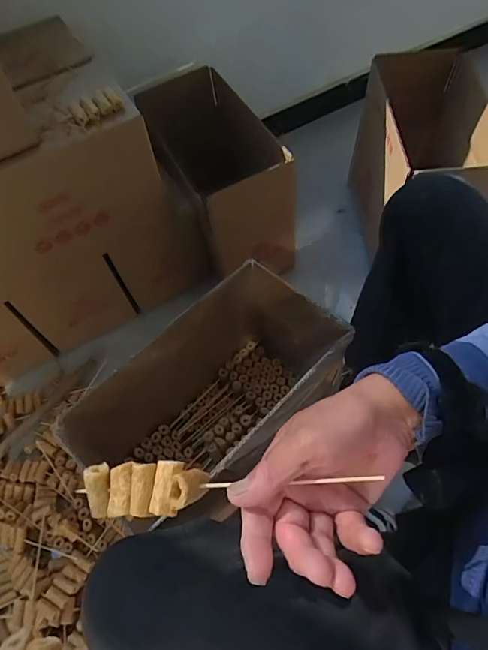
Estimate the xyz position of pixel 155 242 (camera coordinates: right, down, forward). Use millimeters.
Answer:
(-188, -174, 890)

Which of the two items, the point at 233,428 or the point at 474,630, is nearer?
the point at 474,630

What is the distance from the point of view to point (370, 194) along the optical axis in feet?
3.566

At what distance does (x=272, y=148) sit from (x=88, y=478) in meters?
0.751

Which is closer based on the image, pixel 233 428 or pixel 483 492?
pixel 483 492

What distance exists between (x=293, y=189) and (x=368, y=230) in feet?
1.276

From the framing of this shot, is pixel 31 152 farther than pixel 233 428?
No

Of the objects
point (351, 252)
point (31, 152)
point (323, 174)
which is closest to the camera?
point (31, 152)

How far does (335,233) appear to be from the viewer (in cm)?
109.1

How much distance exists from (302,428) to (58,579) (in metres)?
0.625

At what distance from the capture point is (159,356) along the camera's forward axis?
629mm

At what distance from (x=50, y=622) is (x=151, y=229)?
0.690 metres

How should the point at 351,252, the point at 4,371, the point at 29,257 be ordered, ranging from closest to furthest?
the point at 29,257 → the point at 4,371 → the point at 351,252

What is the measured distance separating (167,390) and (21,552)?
370mm

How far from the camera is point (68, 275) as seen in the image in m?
0.807

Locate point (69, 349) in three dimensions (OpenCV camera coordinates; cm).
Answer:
(-39.2, 5.5, 94.4)

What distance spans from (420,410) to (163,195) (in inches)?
25.18

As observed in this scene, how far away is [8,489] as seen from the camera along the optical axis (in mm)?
787

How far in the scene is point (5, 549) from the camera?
73.9cm

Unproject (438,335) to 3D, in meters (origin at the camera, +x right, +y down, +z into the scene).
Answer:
(0.285, 0.016, 0.615)

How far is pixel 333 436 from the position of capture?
269 millimetres

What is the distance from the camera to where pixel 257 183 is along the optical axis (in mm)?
818

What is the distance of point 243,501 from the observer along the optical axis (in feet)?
0.878
